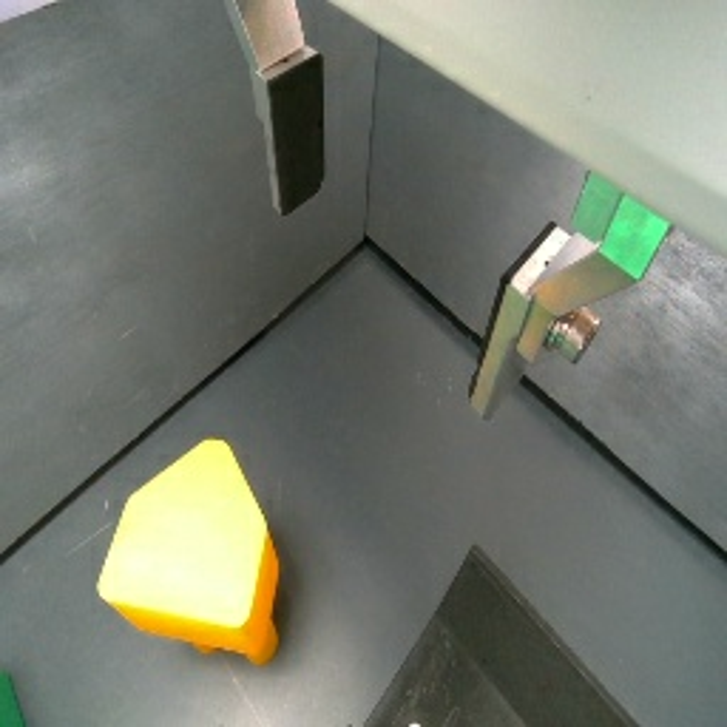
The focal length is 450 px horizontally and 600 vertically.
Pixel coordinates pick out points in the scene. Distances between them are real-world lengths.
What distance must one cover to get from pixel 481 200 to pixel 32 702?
14.87 inches

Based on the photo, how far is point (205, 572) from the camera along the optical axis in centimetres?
17.8

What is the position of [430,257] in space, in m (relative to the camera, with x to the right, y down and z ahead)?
(0.063, -0.069, 0.373)

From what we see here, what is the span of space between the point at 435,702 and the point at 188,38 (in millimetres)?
359

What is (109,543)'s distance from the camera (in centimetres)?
28.6

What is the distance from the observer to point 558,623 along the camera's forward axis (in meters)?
0.263

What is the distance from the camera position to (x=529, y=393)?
338mm

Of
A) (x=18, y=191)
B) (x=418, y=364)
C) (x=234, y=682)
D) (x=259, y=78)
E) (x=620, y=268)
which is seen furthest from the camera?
(x=418, y=364)

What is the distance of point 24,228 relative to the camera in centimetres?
27.5

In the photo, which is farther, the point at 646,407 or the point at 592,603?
the point at 646,407

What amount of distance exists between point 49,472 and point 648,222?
1.096ft

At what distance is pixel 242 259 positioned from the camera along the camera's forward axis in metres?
0.348

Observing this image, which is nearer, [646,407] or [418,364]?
[646,407]

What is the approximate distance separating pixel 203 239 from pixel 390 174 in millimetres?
166

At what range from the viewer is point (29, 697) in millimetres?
247

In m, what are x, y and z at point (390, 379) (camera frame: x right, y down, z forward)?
(0.027, 0.007, 0.345)

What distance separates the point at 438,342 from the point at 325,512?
140 millimetres

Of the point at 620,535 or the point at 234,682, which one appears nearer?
the point at 234,682

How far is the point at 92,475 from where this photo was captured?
31.1 centimetres

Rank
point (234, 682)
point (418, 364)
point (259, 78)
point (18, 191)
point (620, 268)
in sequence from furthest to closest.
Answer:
point (418, 364) > point (18, 191) > point (234, 682) > point (259, 78) > point (620, 268)

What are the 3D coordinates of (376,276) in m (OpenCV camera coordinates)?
(0.019, -0.060, 0.396)

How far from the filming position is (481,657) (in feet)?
0.805

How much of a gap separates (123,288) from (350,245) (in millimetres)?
187
